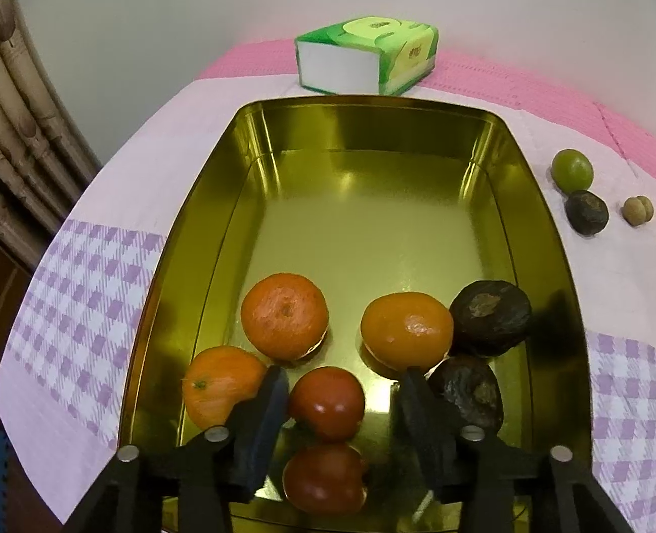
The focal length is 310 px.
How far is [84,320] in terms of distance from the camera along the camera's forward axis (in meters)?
0.17

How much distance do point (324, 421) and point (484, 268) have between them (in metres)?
0.12

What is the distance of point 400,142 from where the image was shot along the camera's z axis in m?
0.21

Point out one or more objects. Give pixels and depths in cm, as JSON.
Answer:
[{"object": "red tomato", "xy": [326, 402], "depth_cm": 10.8}, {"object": "gold metal tin", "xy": [540, 234], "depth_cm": 12.8}]

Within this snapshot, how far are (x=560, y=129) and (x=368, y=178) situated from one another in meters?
0.24

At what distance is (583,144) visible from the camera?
232 mm

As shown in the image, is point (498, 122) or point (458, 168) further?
point (458, 168)

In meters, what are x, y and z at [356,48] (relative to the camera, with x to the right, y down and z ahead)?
(0.021, -0.189, 0.220)

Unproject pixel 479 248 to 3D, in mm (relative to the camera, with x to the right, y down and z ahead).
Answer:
(89, -12, 169)

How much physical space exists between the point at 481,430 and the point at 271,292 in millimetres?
95

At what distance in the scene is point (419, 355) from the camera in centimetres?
11.5

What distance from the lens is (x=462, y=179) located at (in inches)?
7.81

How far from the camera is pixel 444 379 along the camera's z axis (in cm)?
11.0

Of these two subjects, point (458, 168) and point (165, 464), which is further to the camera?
point (458, 168)

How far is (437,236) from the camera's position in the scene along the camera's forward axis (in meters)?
0.17

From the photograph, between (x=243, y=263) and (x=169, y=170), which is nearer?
(x=243, y=263)

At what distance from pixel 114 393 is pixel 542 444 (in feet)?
0.75

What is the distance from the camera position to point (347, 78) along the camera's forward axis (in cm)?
25.2
